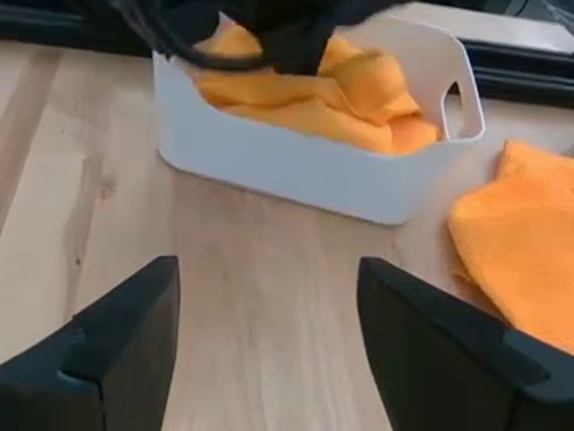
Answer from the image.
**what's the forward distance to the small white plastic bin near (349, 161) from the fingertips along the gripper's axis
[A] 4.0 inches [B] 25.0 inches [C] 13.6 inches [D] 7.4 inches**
[D]

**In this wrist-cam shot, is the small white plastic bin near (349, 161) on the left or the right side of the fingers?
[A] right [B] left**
[A]

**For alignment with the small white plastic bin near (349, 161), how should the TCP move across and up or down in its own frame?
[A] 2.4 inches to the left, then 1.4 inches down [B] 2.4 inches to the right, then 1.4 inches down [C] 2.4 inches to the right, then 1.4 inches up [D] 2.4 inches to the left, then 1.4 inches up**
[B]

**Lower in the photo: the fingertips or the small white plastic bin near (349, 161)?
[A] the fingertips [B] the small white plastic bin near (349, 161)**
[A]

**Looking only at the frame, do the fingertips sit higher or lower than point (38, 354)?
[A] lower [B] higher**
[B]

